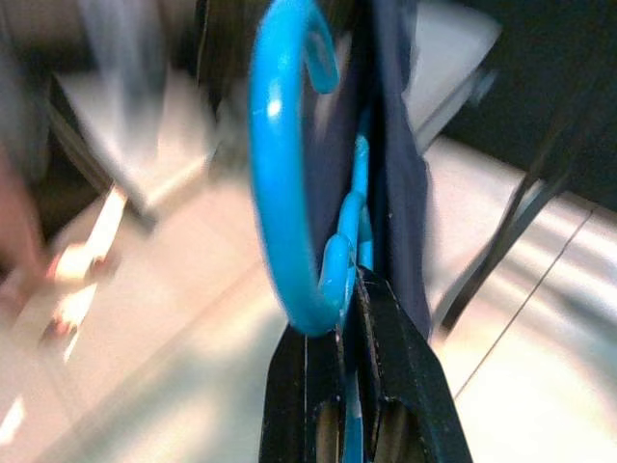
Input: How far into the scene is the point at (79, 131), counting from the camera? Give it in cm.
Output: Maybe 95.6 cm.
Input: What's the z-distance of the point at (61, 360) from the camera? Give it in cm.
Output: Roughly 94.0 cm.
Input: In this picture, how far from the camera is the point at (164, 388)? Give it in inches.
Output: It's 34.4 in away.
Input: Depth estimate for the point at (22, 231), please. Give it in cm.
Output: That's 94.7 cm.
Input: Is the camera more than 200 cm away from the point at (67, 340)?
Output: no
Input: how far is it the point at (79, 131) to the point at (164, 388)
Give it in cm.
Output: About 65.5 cm.
